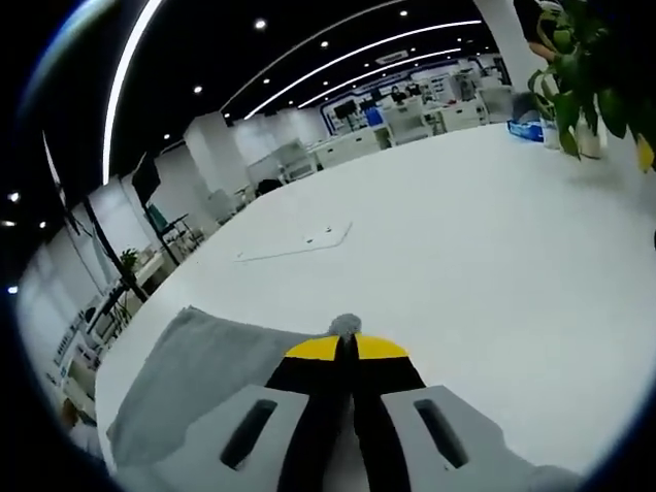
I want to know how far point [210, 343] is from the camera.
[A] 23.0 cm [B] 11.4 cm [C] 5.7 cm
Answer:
[A]
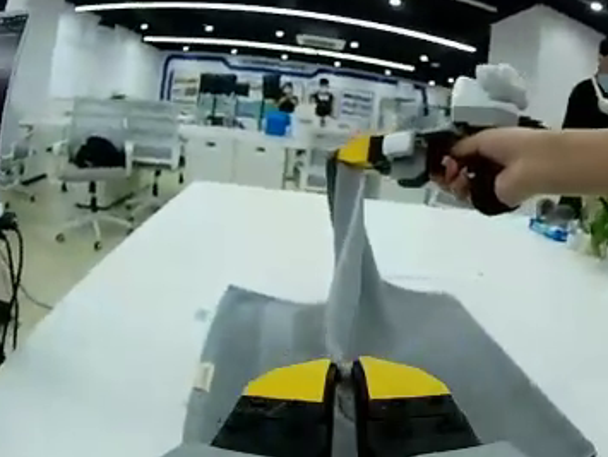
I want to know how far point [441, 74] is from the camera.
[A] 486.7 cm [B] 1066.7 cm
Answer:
[A]
